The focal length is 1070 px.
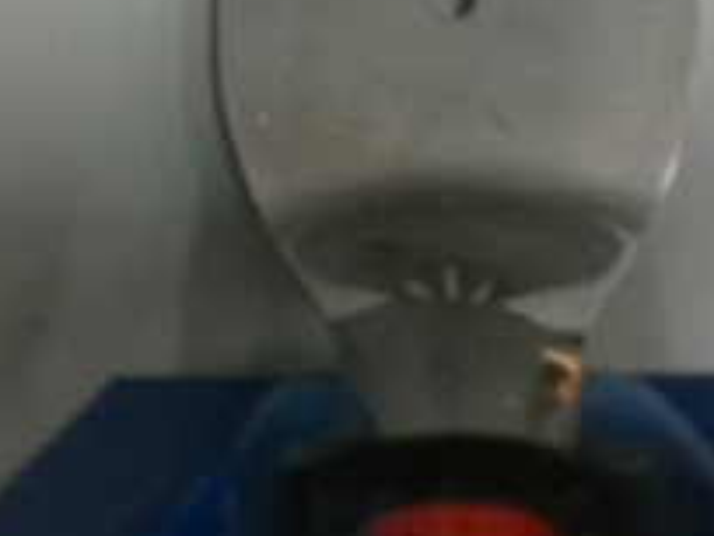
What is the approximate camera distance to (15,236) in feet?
0.320

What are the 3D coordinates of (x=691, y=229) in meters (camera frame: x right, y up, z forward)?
(0.029, 0.003, 0.094)

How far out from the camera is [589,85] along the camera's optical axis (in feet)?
0.304

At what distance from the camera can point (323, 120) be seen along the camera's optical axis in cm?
9.3

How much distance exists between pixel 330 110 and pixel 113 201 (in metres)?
0.022

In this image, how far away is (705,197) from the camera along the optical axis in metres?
0.094

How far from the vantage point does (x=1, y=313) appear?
0.096 meters

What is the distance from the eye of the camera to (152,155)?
3.86 inches

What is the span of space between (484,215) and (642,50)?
2.1 centimetres

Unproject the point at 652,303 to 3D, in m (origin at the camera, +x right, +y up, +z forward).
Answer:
(0.026, -0.003, 0.092)

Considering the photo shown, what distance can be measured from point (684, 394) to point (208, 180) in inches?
1.79

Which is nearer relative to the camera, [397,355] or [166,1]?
[397,355]

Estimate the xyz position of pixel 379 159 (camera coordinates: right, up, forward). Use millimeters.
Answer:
(2, 9, 92)

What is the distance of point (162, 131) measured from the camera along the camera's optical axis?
3.88 inches

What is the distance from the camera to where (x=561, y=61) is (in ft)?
0.306

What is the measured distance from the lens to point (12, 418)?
3.73 inches

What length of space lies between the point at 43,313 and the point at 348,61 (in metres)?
0.035

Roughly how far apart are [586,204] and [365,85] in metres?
0.022
